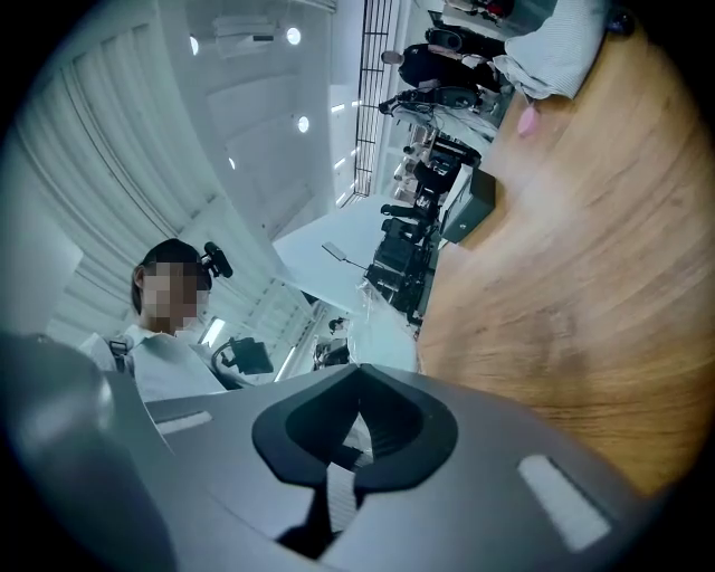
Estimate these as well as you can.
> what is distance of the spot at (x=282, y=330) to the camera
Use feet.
13.2 ft
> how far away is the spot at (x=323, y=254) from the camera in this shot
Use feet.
10.5 ft
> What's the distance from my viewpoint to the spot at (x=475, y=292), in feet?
1.2 ft
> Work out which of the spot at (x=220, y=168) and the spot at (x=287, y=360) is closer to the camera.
the spot at (x=220, y=168)
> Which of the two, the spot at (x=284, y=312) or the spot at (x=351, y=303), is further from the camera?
the spot at (x=284, y=312)
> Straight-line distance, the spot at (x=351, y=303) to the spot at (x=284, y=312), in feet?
7.1 ft
